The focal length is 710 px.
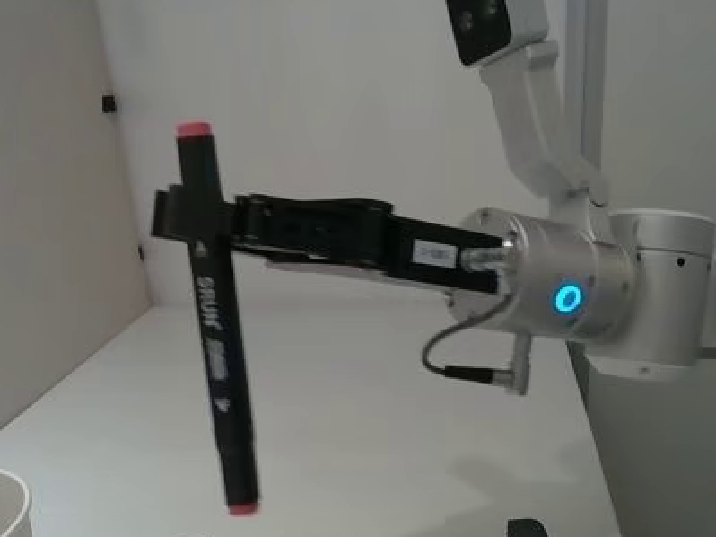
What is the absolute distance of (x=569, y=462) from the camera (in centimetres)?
52.7

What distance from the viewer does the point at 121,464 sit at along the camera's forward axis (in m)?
0.54

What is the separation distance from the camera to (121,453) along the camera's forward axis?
0.56 meters

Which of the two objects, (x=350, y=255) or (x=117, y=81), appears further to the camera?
(x=117, y=81)

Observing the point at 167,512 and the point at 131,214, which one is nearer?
the point at 167,512

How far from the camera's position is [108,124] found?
2.653 feet

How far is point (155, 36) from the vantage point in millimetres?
787

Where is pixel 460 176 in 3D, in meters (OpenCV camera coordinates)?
(0.113, -0.100, 0.799)

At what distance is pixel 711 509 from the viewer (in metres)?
0.82

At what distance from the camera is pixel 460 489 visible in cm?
49.8

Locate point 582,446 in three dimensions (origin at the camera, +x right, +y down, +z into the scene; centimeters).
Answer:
(17.5, 13.9, 54.8)

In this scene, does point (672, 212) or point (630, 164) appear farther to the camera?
point (630, 164)

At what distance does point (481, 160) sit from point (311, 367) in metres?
0.29

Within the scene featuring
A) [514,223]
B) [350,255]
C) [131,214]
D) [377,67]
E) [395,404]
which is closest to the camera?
[350,255]

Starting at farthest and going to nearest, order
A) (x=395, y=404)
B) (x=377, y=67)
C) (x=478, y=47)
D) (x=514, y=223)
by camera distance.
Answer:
(x=377, y=67), (x=395, y=404), (x=478, y=47), (x=514, y=223)

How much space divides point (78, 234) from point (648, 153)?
1.936 feet

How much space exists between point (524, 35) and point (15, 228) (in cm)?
49.9

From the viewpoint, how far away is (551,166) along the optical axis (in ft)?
1.15

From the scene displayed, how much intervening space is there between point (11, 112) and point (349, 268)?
48.9 cm

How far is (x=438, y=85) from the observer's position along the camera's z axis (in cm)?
76.9

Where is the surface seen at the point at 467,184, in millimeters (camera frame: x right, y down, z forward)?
(121, -92, 800)

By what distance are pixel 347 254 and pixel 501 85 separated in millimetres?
144

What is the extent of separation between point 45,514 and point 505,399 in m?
0.39
